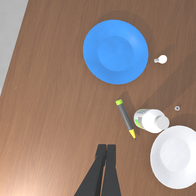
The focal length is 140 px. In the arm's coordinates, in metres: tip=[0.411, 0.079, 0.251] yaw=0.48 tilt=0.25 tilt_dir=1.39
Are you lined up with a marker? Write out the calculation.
Marker: at (126, 117)
Where the gripper would land: (99, 124)
Error right in the picture ≈ 0.077 m
Error up in the picture ≈ 0.022 m
Picture right, in the arm's axes = (cos(yaw), sin(yaw)) = (cos(0.48), sin(0.48)) = (0.887, 0.462)
Picture up, in the arm's axes = (-sin(yaw), cos(yaw)) = (-0.462, 0.887)
Move = error right × picture right + error up × picture up = 0.077 × (0.887, 0.462) + 0.022 × (-0.462, 0.887) = (0.058, 0.055) m
Goal = tip + move = (0.411, 0.079) + (0.058, 0.055) = (0.469, 0.134) m
Distance to move = √(0.058² + 0.055²) = 0.080 m
Lined up (within 0.02 m)? 0.080 ≥ 0.02, so no
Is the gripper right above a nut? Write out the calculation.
Nut: at (178, 108)
Where the gripper would land: (99, 124)
Error right in the picture ≈ 0.253 m
Error up in the picture ≈ 0.051 m
Picture right, in the arm's axes = (cos(yaw), sin(yaw)) = (cos(0.48), sin(0.48)) = (0.887, 0.462)
Picture up, in the arm's axes = (-sin(yaw), cos(yaw)) = (-0.462, 0.887)
Move = error right × picture right + error up × picture up = 0.253 × (0.887, 0.462) + 0.051 × (-0.462, 0.887) = (0.201, 0.162) m
Goal = tip + move = (0.411, 0.079) + (0.201, 0.162) = (0.612, 0.241) m
Distance to move = √(0.201² + 0.162²) = 0.258 m
Lined up (within 0.02 m)? 0.258 ≥ 0.02, so no
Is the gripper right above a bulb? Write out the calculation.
Bulb: at (160, 59)
Where the gripper would land: (99, 124)
Error right in the picture ≈ 0.186 m
Error up in the picture ≈ 0.202 m
Picture right, in the arm's axes = (cos(yaw), sin(yaw)) = (cos(0.48), sin(0.48)) = (0.887, 0.462)
Picture up, in the arm's axes = (-sin(yaw), cos(yaw)) = (-0.462, 0.887)
Move = error right × picture right + error up × picture up = 0.186 × (0.887, 0.462) + 0.202 × (-0.462, 0.887) = (0.072, 0.265) m
Goal = tip + move = (0.411, 0.079) + (0.072, 0.265) = (0.483, 0.344) m
Distance to move = √(0.072² + 0.265²) = 0.275 m
Lined up (within 0.02 m)? 0.275 ≥ 0.02, so no
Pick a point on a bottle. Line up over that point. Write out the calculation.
Bottle: at (151, 120)
Where the gripper would land: (99, 124)
Error right in the picture ≈ 0.115 m
Error up in the picture ≈ 0.022 m
Picture right, in the arm's axes = (cos(yaw), sin(yaw)) = (cos(0.48), sin(0.48)) = (0.887, 0.462)
Picture up, in the arm's axes = (-sin(yaw), cos(yaw)) = (-0.462, 0.887)
Move = error right × picture right + error up × picture up = 0.115 × (0.887, 0.462) + 0.022 × (-0.462, 0.887) = (0.092, 0.073) m
Goal = tip + move = (0.411, 0.079) + (0.092, 0.073) = (0.503, 0.152) m
Distance to move = √(0.092² + 0.073²) = 0.117 m
Lined up before moving (within 0.02 m)? 0.117 ≥ 0.02, so no
